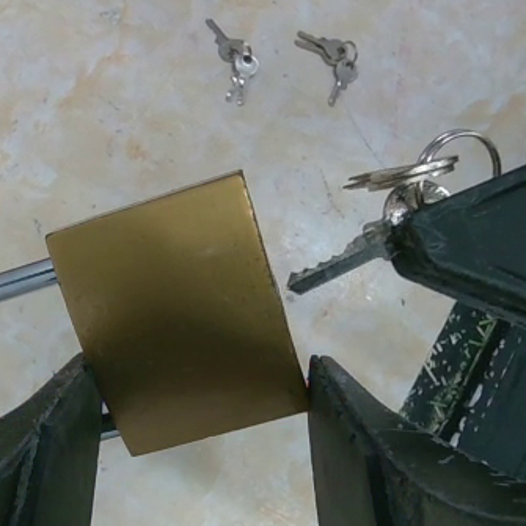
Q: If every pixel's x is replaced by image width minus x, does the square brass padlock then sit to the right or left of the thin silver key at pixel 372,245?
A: right
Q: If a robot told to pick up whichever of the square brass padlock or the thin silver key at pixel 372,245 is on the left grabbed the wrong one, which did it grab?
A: the thin silver key
